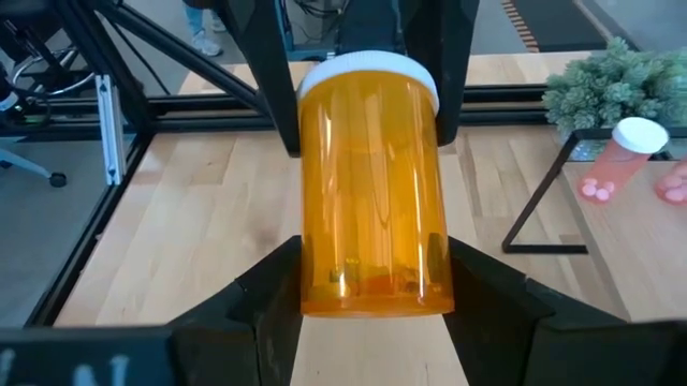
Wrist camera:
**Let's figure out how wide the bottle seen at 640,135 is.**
About 25 millimetres.

